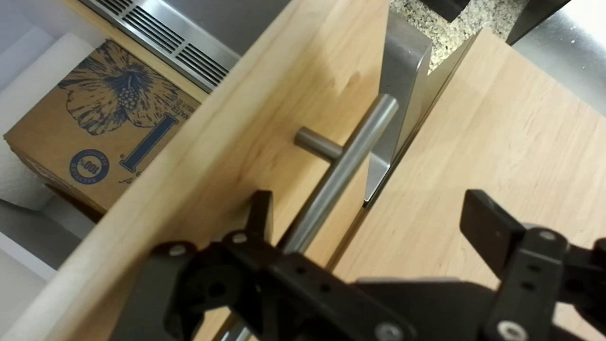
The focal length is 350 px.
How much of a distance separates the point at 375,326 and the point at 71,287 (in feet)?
0.277

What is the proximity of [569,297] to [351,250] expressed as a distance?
0.351m

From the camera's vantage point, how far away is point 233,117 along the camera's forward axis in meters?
0.120

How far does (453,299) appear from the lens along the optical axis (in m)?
0.090

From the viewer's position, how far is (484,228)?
0.467 feet

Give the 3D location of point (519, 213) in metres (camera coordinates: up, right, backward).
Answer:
(-0.063, 0.319, -0.518)

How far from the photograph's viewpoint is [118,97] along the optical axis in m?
0.471

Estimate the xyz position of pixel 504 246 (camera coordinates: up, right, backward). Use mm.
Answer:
(-28, 74, -128)

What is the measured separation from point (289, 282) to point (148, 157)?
1.404 ft

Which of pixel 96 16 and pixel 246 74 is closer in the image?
pixel 246 74

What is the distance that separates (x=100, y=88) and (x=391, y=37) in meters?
0.384

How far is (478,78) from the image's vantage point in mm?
560

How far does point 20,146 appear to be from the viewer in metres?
0.436

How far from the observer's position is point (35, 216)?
60.4 centimetres

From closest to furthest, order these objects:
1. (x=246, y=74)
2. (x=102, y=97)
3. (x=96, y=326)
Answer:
(x=96, y=326), (x=246, y=74), (x=102, y=97)

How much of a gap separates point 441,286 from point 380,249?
38.3 centimetres

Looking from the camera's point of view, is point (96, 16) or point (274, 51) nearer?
point (274, 51)

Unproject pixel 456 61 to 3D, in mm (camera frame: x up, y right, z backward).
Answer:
(184, 254, -583)

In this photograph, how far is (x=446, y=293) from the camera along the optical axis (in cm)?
9.3

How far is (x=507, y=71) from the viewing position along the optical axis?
1.883 ft

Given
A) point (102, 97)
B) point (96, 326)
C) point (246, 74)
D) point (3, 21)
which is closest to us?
point (96, 326)

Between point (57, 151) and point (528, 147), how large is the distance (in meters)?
0.676

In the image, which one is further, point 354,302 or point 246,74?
point 246,74
